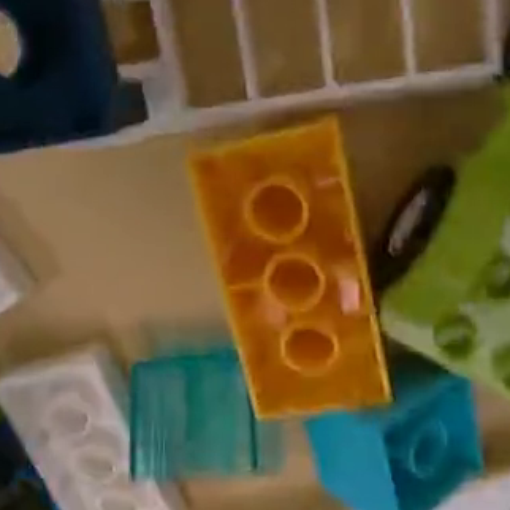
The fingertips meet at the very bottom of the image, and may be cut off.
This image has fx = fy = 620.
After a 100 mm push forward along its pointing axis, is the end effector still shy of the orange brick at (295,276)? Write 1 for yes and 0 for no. 0
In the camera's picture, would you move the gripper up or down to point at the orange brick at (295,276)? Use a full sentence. For the jaws to point directly at the orange brick at (295,276), the camera frame direction is up.
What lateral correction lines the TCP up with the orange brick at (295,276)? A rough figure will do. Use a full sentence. Measured left/right from the fingertips, the orange brick at (295,276) sits 2 mm right.
